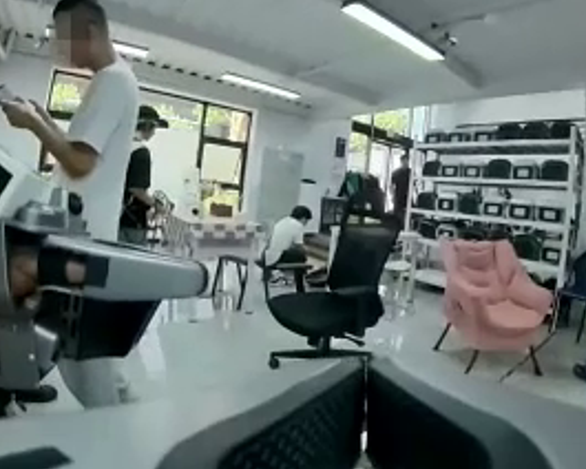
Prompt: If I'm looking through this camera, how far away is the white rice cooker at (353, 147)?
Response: I can't find the white rice cooker in this picture.

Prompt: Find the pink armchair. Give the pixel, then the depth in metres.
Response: (498, 293), 2.13 m

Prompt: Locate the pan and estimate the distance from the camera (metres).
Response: I can't answer that: there isn't a pan in the photo.

